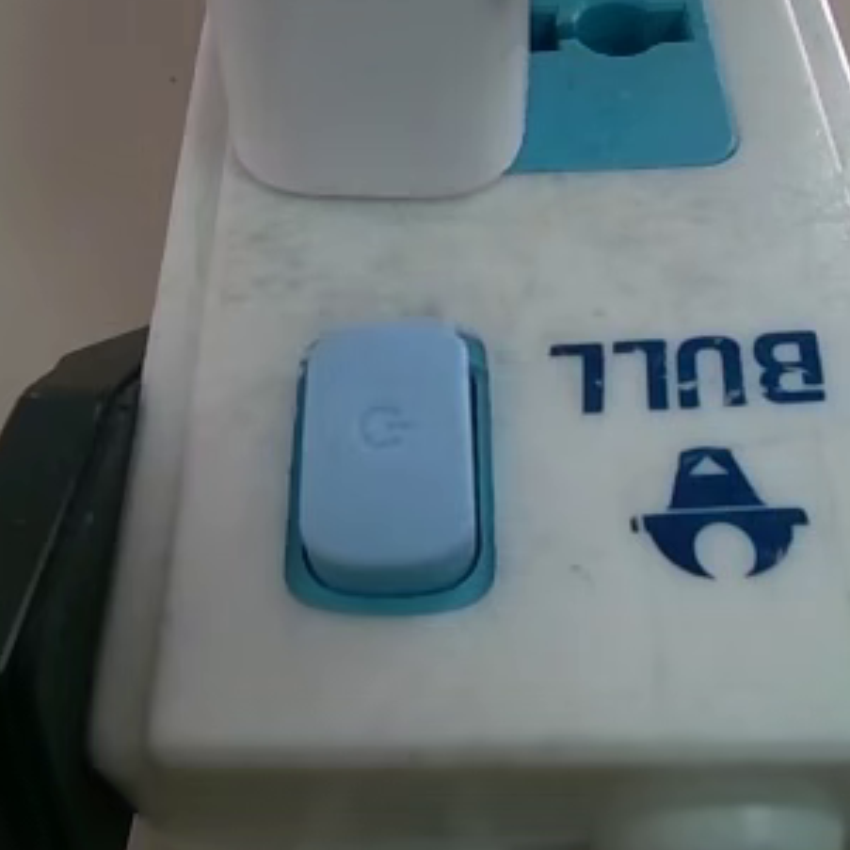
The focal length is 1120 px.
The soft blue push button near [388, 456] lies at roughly 7.3 centimetres from the camera.
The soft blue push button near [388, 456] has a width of 1.3 centimetres.
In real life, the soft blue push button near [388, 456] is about 2.0 centimetres long.
